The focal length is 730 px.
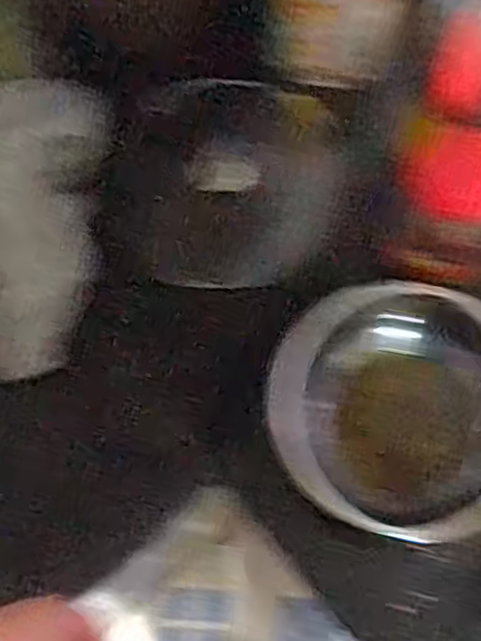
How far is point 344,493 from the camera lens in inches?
24.50

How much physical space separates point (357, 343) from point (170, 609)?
0.89 meters

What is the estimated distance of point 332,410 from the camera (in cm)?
63.5

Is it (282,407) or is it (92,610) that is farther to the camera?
(92,610)

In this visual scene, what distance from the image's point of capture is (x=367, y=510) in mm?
624

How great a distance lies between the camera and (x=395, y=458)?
628 mm

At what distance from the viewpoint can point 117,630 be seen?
130.7 centimetres

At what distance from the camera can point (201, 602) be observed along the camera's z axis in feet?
4.33

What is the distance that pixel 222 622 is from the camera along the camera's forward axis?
1.30 m

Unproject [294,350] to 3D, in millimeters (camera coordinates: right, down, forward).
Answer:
(47, 26, 623)

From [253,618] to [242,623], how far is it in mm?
25

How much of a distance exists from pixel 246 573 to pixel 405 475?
30.42 inches

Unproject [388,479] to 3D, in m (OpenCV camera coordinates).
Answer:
(0.131, 0.140, 0.627)

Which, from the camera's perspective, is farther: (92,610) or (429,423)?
(92,610)

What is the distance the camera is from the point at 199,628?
130.9 cm

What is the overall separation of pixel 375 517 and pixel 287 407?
0.12 meters

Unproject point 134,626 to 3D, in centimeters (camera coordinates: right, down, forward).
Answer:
(-19.4, 56.1, 131.5)

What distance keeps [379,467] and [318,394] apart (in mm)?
84

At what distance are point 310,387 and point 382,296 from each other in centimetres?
10.3

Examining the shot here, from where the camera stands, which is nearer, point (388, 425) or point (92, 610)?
point (388, 425)

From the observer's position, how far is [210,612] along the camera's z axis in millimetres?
1311
